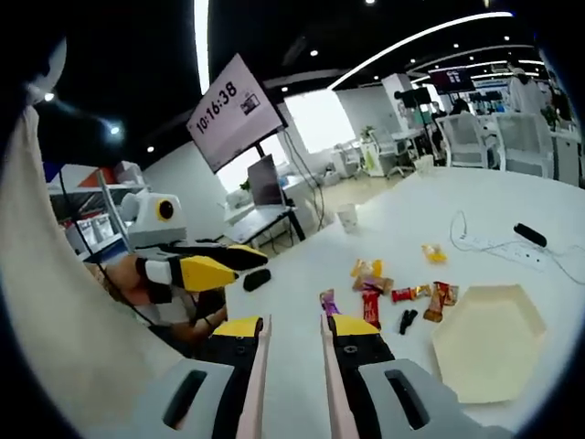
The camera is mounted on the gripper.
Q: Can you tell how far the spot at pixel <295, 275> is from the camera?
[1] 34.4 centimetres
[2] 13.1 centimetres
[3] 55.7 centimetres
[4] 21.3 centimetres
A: [3] 55.7 centimetres
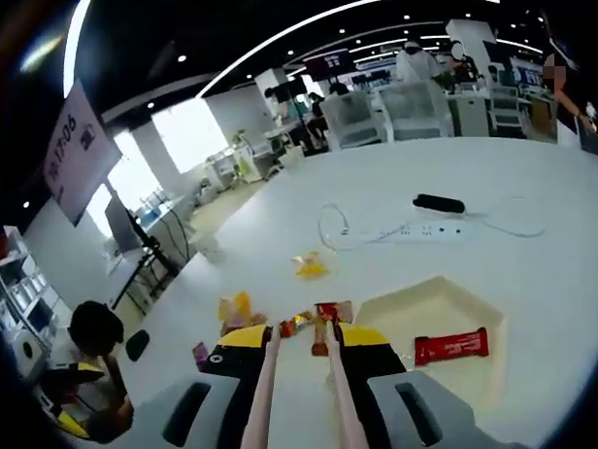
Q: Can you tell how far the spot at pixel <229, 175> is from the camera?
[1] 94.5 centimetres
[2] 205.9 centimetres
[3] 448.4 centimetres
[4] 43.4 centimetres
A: [3] 448.4 centimetres
